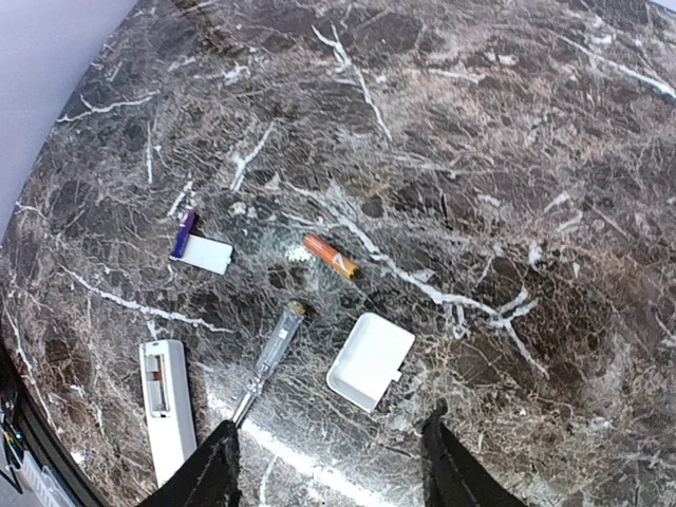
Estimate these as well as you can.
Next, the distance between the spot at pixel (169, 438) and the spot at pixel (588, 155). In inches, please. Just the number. 14.7
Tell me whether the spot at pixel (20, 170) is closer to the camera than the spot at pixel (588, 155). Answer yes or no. no
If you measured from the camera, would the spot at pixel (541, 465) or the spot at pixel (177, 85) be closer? spot at pixel (541, 465)
